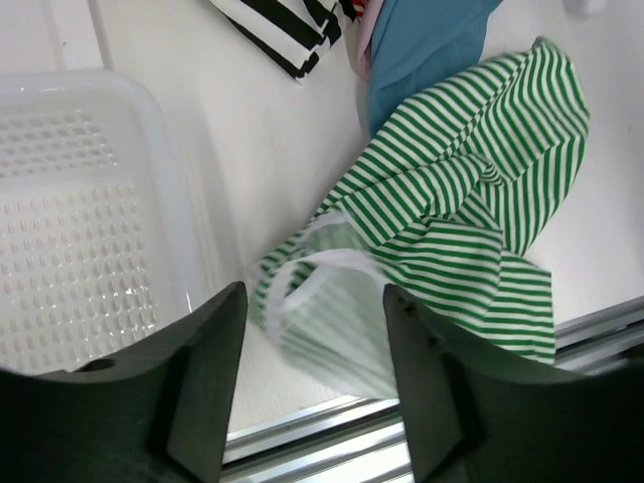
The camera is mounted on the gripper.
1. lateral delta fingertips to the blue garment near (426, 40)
0.094m right
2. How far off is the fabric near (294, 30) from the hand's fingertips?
about 0.291m
